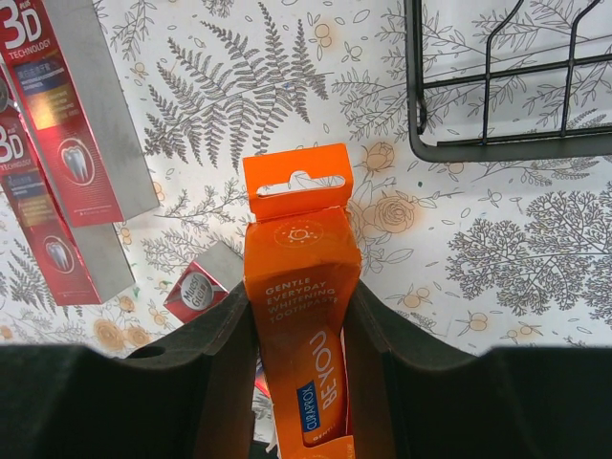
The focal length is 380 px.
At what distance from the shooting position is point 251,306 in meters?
0.111

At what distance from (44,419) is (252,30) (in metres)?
0.254

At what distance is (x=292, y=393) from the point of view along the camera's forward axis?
0.478 ft

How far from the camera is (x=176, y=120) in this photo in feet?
0.918

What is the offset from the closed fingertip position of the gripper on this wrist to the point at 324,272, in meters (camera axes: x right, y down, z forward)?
(0.007, -0.007, -0.035)

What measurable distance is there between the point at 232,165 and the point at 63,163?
127mm

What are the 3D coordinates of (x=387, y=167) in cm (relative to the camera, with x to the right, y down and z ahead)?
(5.3, -4.3, 24.3)

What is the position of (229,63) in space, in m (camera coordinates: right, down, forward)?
(-0.051, -0.114, 0.251)

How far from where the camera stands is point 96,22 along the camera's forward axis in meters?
0.268

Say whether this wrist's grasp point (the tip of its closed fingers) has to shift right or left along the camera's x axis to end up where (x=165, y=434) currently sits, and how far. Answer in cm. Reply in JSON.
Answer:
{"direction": "left", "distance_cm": 1.9}

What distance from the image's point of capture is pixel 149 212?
319 millimetres

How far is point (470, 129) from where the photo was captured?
0.220 metres

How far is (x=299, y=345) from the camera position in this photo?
134 millimetres

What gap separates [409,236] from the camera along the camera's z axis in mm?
255

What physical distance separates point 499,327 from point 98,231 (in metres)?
0.327

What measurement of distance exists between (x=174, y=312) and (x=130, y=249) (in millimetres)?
88

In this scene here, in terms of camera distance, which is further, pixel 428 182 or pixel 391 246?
pixel 391 246

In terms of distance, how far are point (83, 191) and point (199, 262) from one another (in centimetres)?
10.5

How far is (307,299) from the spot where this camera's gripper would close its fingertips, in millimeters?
29

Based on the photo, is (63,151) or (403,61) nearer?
(403,61)

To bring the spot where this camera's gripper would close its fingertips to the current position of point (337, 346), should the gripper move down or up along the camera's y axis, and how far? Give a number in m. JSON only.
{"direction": "down", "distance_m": 0.024}

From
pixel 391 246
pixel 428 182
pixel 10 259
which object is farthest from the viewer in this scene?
pixel 10 259

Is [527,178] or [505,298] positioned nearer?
[527,178]

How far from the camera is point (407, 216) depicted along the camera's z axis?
0.251 meters

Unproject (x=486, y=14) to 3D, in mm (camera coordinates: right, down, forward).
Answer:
(95, -116, 196)

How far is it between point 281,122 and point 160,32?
0.107 m

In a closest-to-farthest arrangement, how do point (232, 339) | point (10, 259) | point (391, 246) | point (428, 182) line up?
point (232, 339)
point (428, 182)
point (391, 246)
point (10, 259)
